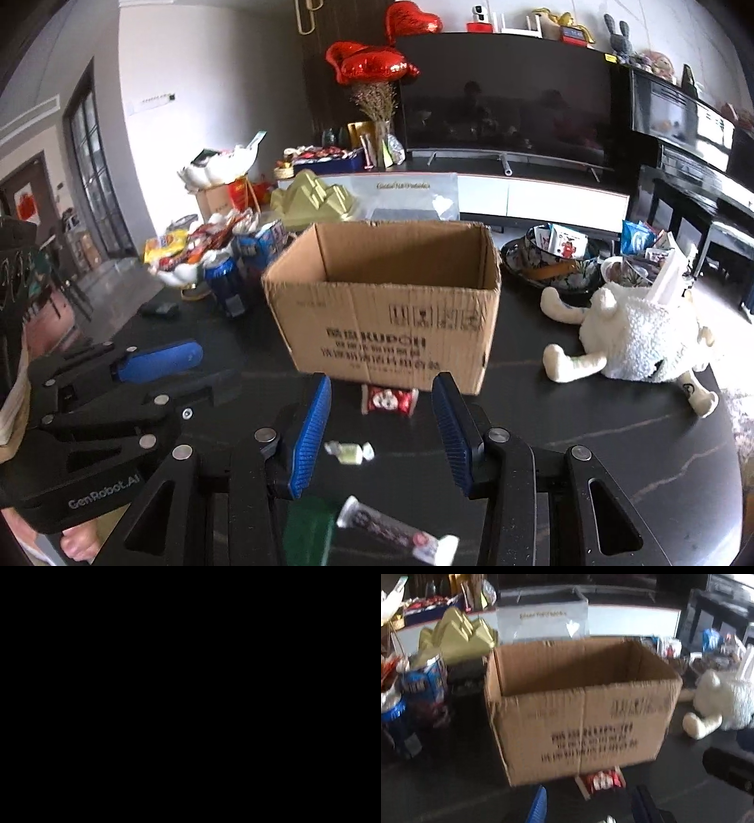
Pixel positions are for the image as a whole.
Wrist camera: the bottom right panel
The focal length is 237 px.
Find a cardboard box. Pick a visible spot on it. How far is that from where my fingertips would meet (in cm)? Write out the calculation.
Where the fingertips would meet: pixel (588, 792), depth ≈ 13.1 cm
Cardboard box: pixel (580, 715), depth ≈ 26.3 cm
Ahead = object depth - fingertip depth = 26.3 - 13.1 = 13.2 cm
Right of the fingertips ≈ -0.9 cm
Down from the fingertips ≈ -5.1 cm
Distance = √(ahead² + right² + down²) = √(13.2² + (-0.9)² + (-5.1)²) = 14.2 cm
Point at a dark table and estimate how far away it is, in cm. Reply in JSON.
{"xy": [399, 815], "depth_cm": 25.9}
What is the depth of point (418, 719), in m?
0.366
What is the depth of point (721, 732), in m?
0.443
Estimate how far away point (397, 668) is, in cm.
30.8
